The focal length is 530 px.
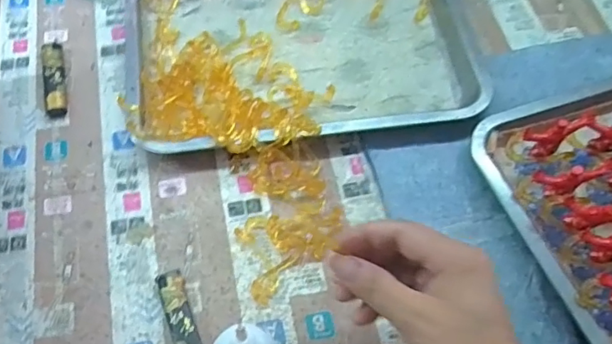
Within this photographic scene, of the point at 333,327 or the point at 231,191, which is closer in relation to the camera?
the point at 333,327

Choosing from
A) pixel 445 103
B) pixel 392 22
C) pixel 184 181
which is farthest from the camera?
pixel 392 22

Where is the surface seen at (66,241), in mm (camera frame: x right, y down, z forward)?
(-192, 55, 402)

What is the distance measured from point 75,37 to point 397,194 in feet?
1.12

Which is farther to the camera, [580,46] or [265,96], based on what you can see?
[580,46]

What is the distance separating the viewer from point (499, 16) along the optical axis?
55.1 cm

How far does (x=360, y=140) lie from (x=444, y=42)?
5.46 inches

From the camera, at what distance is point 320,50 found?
0.52 meters

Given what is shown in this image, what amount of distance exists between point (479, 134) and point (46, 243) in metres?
0.36

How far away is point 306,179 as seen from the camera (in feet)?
1.44

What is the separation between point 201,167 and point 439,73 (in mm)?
233

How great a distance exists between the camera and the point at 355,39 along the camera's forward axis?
525 mm

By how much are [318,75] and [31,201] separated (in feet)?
0.90

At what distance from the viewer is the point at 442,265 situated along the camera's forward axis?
1.010 ft

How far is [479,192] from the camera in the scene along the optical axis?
1.472ft

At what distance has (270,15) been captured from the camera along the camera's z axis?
533mm

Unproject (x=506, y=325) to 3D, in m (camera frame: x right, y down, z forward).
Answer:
(0.107, 0.084, 0.295)

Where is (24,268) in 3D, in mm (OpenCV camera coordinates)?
(-220, 75, 387)

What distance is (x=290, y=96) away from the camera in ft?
1.57

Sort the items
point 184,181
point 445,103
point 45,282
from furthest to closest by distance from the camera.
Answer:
1. point 445,103
2. point 184,181
3. point 45,282

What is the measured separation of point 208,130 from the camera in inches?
17.48

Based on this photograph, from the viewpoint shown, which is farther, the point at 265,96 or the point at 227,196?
the point at 265,96

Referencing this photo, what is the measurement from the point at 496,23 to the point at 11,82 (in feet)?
1.51
